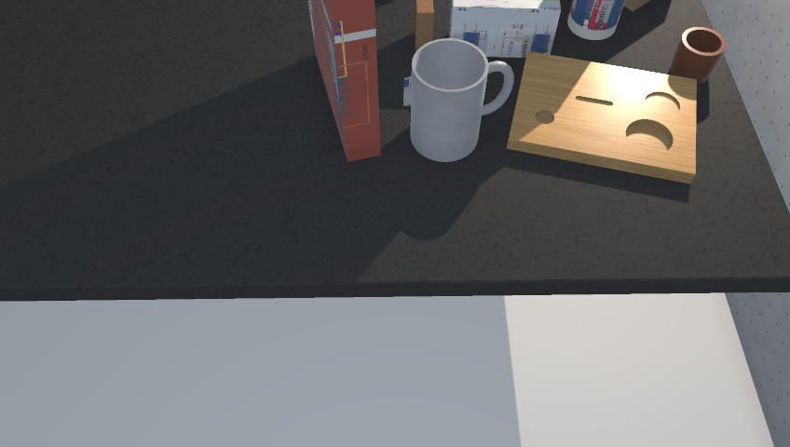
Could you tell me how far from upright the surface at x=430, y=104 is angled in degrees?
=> around 0 deg
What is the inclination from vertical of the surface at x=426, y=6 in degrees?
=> around 90 deg
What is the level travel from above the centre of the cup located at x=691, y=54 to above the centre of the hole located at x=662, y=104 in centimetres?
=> around 8 cm
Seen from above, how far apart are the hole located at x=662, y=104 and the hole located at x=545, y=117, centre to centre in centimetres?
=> around 13 cm
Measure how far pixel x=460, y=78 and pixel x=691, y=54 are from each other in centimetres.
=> around 27 cm
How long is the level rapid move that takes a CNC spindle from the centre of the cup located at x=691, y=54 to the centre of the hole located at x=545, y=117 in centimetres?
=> around 20 cm
